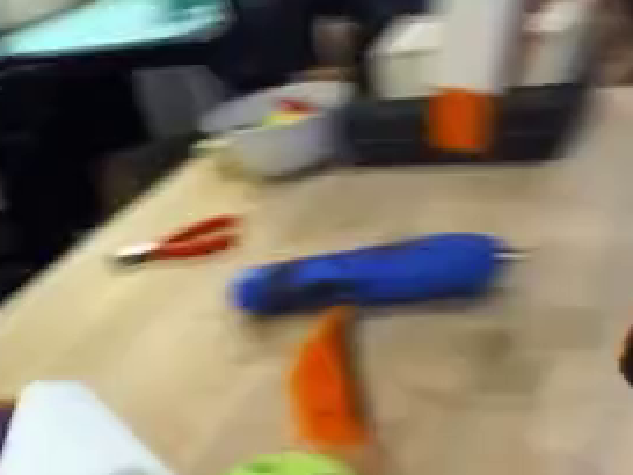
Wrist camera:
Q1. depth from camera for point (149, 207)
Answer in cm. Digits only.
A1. 96

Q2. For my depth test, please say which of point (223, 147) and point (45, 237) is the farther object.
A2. point (45, 237)

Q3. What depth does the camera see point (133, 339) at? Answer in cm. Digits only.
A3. 68

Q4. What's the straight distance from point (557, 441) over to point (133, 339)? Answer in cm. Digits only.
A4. 35

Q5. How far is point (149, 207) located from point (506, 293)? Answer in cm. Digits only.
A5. 47

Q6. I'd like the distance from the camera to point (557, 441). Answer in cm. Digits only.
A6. 48

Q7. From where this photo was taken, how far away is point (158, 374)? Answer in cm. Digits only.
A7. 63

